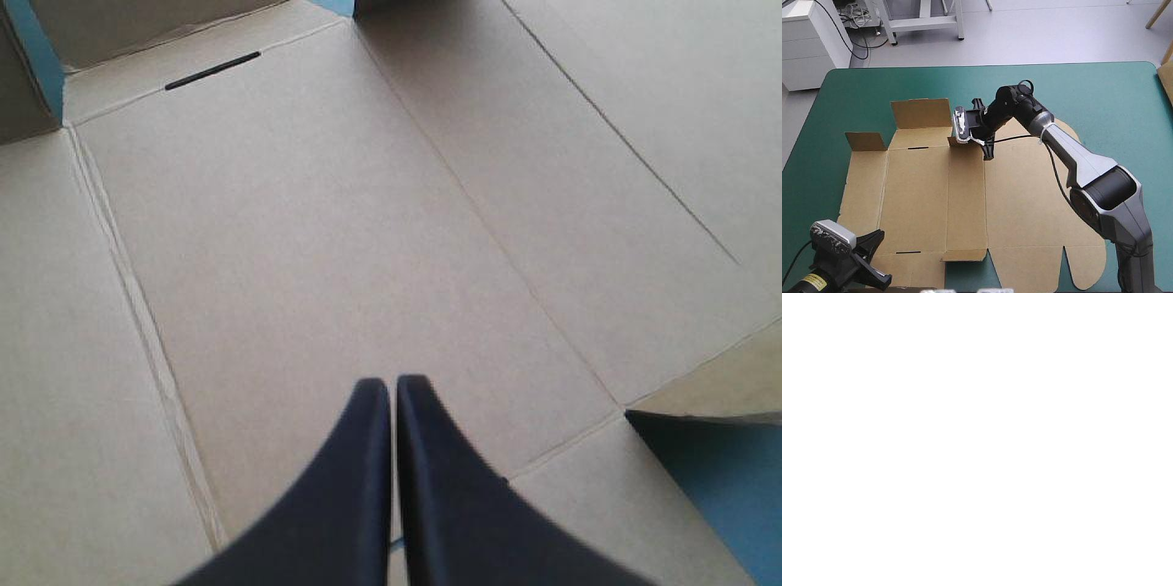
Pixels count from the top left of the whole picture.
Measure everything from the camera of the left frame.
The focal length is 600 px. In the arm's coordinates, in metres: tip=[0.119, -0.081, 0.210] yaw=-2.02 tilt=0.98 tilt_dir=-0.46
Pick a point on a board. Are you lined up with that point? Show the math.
Board: at (368, 220)
Spot straight below the gripper: (391, 560)
Error right in the image ≈ -0.008 m
Error up in the image ≈ 0.174 m
Image right, in the arm's axes = (cos(yaw), sin(yaw)) = (cos(-2.02), sin(-2.02)) = (-0.434, -0.901)
Image up, in the arm's axes = (-sin(yaw), cos(yaw)) = (0.901, -0.434)
Move = error right × image right + error up × image up = -0.008 × (-0.434, -0.901) + 0.174 × (0.901, -0.434) = (0.160, -0.068) m
New position = tip + move = (0.119, -0.081) + (0.160, -0.068) = (0.279, -0.149) m
Length of the move = √(0.160² + (-0.068)²) = 0.174 m
Lined up (within 0.02 m)? 0.174 ≥ 0.02, so no
